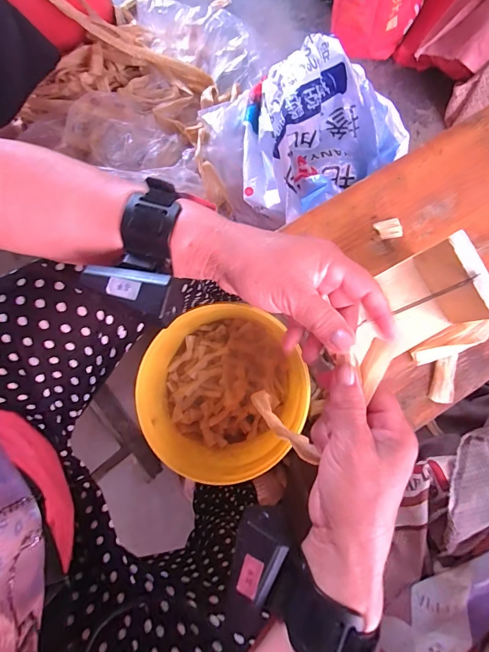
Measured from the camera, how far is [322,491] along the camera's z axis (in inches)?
9.56

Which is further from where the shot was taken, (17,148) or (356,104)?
(356,104)

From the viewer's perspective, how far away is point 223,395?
643 millimetres

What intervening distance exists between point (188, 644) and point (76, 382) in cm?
24.7

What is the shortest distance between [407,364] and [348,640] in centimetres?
21.8

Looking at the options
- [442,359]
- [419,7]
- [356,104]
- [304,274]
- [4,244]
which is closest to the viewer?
[304,274]

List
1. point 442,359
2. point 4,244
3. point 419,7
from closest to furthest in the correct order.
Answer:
1. point 4,244
2. point 442,359
3. point 419,7

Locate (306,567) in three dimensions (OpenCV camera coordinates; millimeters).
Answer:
(41, 150, 252)

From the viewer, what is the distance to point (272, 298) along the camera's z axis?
24.0cm

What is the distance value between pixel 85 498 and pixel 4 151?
0.36 metres

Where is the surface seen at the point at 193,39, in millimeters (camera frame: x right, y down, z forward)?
(-111, -625, 703)

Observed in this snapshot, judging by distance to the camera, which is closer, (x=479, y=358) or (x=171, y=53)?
(x=479, y=358)

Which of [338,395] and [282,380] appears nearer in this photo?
[338,395]

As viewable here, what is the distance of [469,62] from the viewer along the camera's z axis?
0.63m

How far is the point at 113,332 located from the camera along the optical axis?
1.147 ft

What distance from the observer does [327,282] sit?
25.2cm

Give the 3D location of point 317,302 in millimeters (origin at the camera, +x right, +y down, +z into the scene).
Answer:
(49, -18, 239)

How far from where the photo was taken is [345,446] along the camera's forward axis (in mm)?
242

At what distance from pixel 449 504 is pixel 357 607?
0.37 meters

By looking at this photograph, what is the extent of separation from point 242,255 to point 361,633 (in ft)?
0.75

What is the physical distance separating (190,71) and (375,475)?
2.637 feet

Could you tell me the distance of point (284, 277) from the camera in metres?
0.23

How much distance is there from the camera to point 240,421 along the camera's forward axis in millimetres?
672
